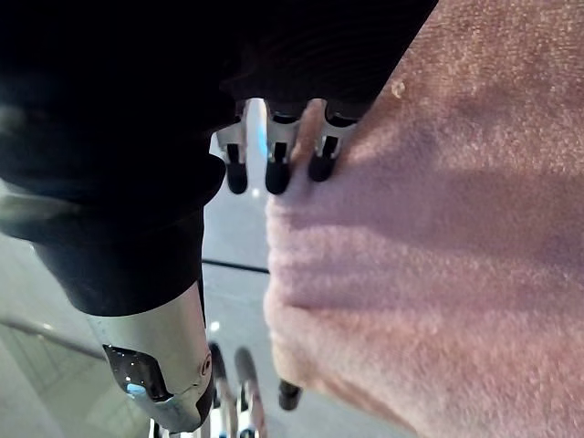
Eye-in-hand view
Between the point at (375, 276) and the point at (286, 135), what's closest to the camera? point at (286, 135)
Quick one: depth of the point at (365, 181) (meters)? 0.164
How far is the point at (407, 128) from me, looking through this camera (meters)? 0.146
